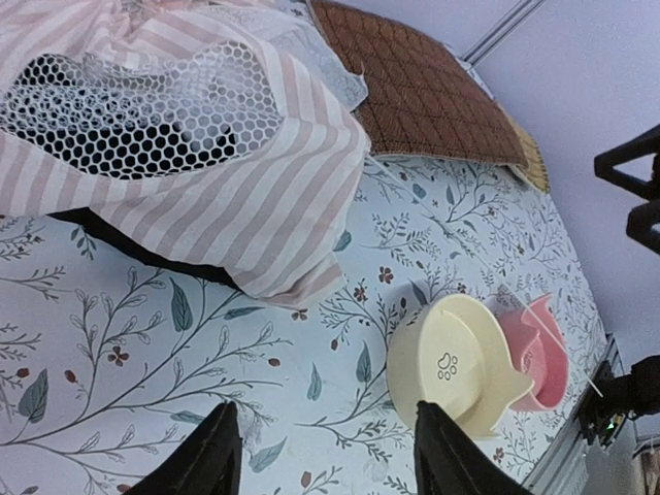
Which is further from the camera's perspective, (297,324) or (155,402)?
(297,324)

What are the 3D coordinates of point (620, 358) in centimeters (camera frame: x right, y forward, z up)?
(64.8, 56.0, -25.5)

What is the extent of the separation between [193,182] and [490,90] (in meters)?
0.816

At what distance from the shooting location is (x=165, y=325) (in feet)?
0.651

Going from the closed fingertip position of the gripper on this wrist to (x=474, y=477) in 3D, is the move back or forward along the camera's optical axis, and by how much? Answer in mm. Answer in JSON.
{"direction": "back", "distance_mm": 39}

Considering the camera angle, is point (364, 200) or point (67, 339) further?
point (364, 200)

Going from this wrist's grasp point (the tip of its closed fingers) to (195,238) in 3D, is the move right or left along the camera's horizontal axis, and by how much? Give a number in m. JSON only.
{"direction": "left", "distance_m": 0.072}

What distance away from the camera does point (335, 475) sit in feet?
0.681

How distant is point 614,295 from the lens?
0.559 metres

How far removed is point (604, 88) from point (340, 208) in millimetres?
697

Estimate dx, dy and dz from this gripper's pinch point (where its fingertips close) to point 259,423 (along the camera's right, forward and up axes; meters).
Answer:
(-0.043, 0.107, -0.063)

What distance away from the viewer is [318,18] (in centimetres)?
43.2

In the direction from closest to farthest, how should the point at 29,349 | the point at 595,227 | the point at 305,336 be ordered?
the point at 29,349
the point at 305,336
the point at 595,227

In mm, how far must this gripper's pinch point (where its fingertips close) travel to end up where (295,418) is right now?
139

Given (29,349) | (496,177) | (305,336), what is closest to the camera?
(29,349)

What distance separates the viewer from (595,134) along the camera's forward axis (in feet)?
1.825

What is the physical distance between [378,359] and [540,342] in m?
0.257

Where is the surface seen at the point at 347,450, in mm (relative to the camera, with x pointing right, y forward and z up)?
(14, 220, -147)

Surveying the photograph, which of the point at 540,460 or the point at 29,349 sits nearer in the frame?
the point at 29,349

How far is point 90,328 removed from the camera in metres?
0.173

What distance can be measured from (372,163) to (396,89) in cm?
14.4

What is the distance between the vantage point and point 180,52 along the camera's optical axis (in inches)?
7.20

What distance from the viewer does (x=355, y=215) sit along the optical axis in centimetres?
31.6

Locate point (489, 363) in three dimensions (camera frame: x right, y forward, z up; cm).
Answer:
(15.8, 30.5, -11.8)

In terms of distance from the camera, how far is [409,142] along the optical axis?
14.82 inches

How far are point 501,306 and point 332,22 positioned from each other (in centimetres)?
44.8

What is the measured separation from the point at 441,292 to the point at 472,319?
1.65 inches
